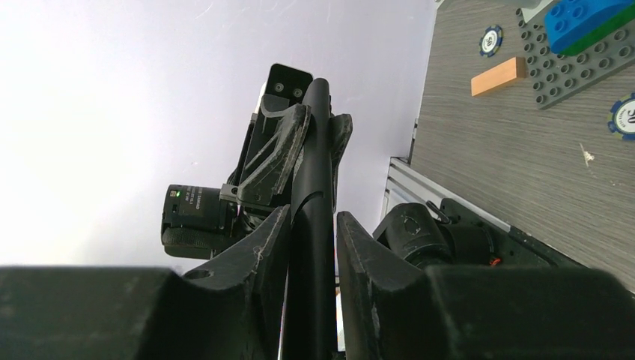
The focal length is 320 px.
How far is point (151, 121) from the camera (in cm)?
57.1
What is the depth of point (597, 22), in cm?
26.3
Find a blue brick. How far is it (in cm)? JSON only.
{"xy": [576, 16], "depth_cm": 26.7}
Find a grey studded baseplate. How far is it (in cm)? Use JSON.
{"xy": [563, 74], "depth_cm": 31.7}
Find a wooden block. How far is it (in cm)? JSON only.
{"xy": [508, 73], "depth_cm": 38.0}
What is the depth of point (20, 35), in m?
0.492
